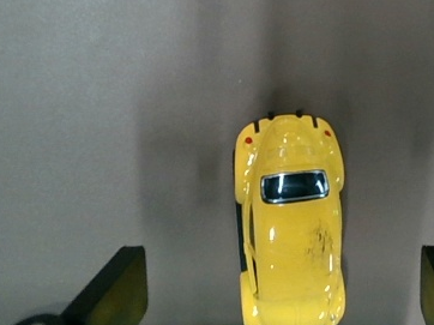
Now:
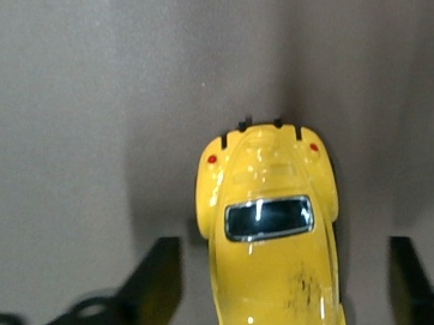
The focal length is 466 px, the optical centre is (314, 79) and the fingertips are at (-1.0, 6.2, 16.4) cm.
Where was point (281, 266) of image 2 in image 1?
[303, 222]
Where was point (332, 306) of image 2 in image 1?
[339, 253]
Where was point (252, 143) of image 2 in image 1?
[279, 128]
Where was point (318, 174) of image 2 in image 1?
[330, 154]
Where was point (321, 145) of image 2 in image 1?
[332, 132]
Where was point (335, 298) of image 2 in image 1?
[340, 246]
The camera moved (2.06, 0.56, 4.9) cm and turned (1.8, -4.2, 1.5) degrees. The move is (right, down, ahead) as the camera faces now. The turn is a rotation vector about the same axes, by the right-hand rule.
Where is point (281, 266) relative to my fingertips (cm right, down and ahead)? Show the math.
In image 1: (303, 222)
Lens distortion: small
Corrected for the turn = (303, 222) rotated by (-1.8, 4.2, -1.5) degrees = (341, 238)
Disparity in x = 341 − 281 = 60 px
Pixels from centre = 341 − 314 = 27 px
Depth = (focal length × move right − pixels from centre × move ahead) / disparity = (466 × 2.06 − 27 × 4.9) / 60 = (959.96 − 132.3) / 60 = 827.66 / 60 = 13.8 cm
Right of the camera = (x − centre x) × depth / focal length = (281 − 314) × 13.8 / 466 = -1.0 cm
Down from the camera = (y − centre y) × depth / focal length = (266 − 79) × 13.8 / 466 = 5.5 cm
Offset = (right, down, depth) − fingertips = (-1.0, 5.5, 13.8) − (-1.0, 6.2, 16.4) = (0.0, -0.7, -2.6) cm
Between the fingers? maybe
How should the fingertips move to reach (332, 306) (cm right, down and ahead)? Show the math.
In image 1: (339, 253)
Lens distortion: small
Corrected for the turn = (339, 253) rotated by (-1.8, 4.2, -1.5) degrees = (379, 270)
Disparity in x = 379 − 332 = 47 px
Pixels from centre = 379 − 314 = 65 px
Depth = (focal length × move right − pixels from centre × move ahead) / disparity = (466 × 2.06 − 65 × 4.9) / 47 = (959.96 − 318.5) / 47 = 641.46 / 47 = 13.6 cm
Right of the camera = (x − centre x) × depth / focal length = (332 − 314) × 13.6 / 466 = 0.5 cm
Down from the camera = (y − centre y) × depth / focal length = (306 − 79) × 13.6 / 466 = 6.6 cm
Offset = (right, down, depth) − fingertips = (0.5, 6.6, 13.6) − (-1.0, 6.2, 16.4) = (1.5, 0.4, -2.8) cm
Between the fingers? maybe
